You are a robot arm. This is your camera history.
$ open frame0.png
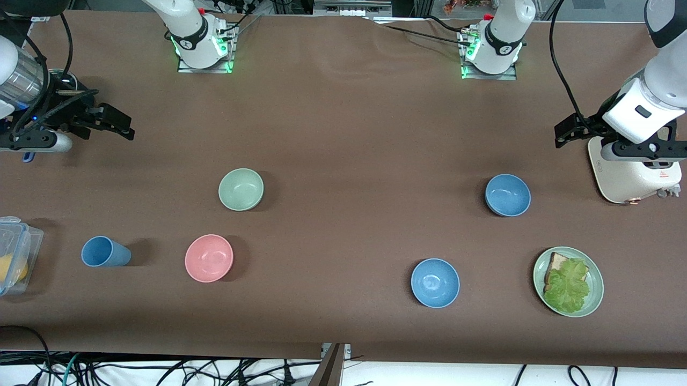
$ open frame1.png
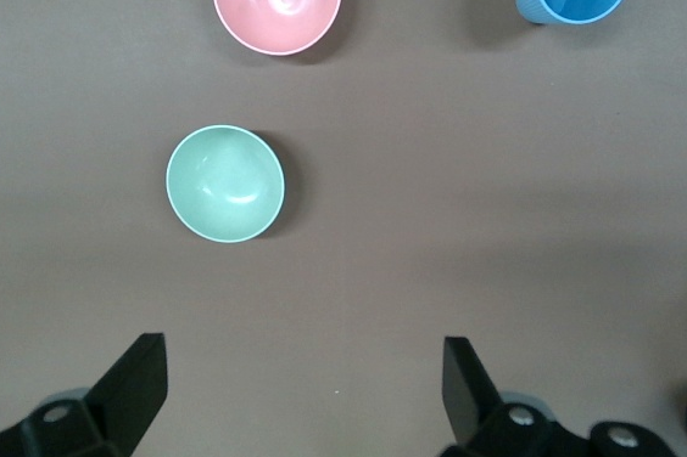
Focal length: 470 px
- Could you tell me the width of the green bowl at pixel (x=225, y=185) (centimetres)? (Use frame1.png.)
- about 13.8 cm
